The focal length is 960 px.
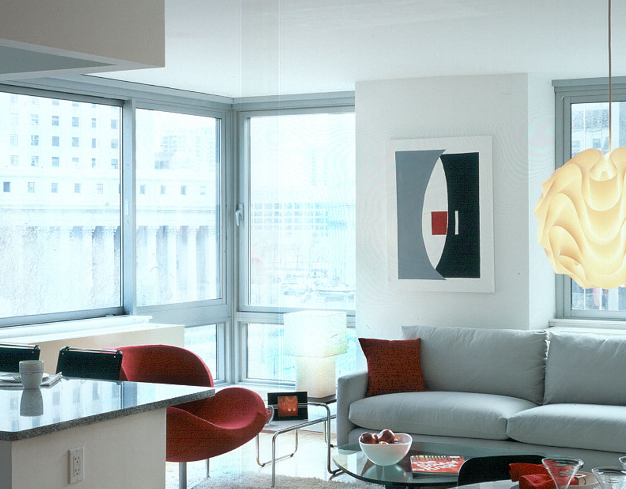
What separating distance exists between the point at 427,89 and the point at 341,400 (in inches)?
77.6

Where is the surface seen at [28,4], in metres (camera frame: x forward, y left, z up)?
(1.68, 0.47, 0.40)

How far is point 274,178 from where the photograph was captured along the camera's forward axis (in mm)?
1178

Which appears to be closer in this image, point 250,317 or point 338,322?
point 338,322

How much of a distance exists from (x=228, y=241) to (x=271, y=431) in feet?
8.30

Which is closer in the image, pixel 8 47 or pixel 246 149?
pixel 8 47

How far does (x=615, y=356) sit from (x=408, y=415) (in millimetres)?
1131

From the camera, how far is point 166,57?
17.3ft

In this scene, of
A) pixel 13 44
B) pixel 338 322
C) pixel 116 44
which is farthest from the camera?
pixel 338 322

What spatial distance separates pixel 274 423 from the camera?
4.59 meters

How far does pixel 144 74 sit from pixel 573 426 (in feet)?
10.6

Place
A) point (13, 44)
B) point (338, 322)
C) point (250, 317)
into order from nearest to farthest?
point (13, 44) < point (338, 322) < point (250, 317)

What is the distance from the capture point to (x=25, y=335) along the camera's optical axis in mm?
5168

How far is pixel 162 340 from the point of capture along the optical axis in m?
5.71

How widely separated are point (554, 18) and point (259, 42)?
333cm

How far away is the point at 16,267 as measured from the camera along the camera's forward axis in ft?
17.6

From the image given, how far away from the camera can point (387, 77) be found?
5.89 m

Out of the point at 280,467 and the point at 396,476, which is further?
the point at 280,467

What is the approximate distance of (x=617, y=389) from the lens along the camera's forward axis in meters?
4.81

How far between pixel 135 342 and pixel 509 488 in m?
3.40

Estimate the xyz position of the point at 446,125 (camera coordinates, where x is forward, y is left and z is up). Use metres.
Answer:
(5.79, -0.81, 0.72)

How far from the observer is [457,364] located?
17.4ft

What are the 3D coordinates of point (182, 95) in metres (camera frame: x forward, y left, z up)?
(6.40, 0.84, 0.96)
